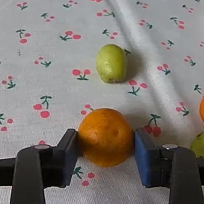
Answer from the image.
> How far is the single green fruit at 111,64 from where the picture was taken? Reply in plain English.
The camera sees the single green fruit at 111,64 at a depth of 8.0 inches.
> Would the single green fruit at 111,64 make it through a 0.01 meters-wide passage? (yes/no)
no
